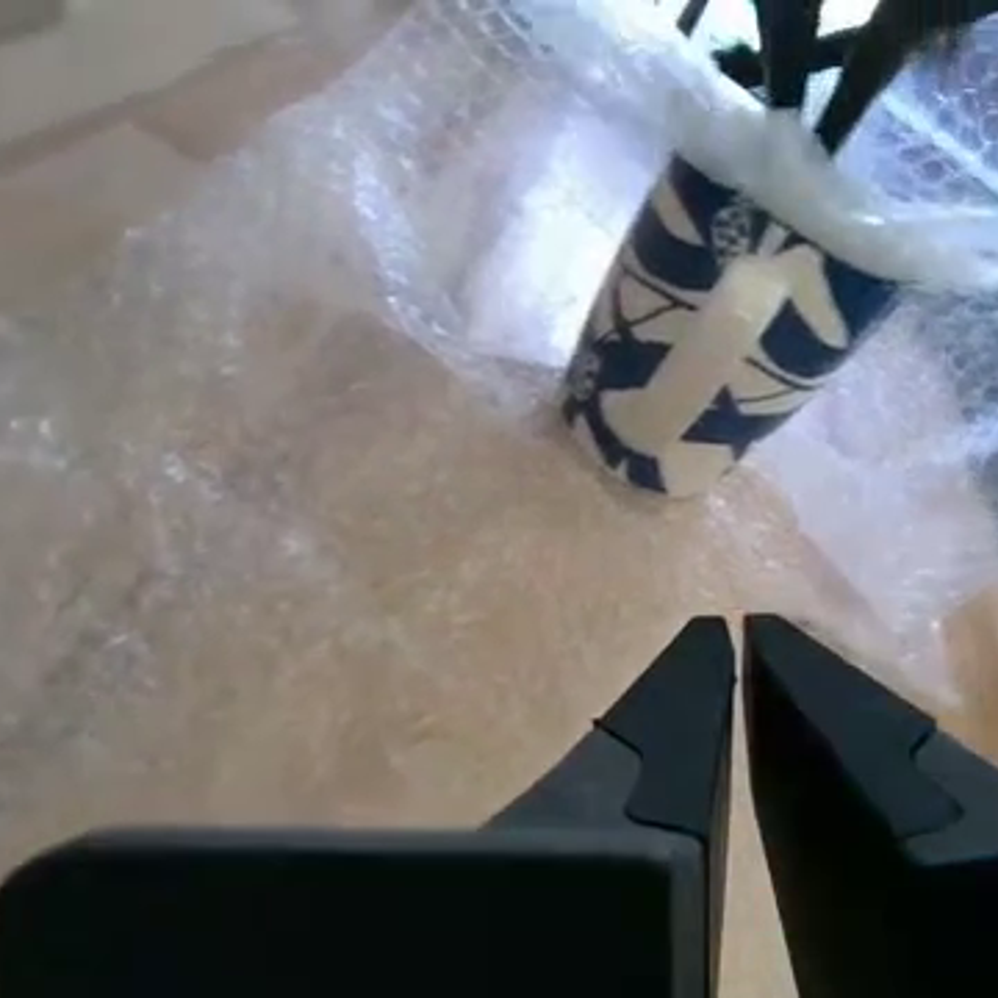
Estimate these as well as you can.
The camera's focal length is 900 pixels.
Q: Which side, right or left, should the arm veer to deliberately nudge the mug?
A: Right
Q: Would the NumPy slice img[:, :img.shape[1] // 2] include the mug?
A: No
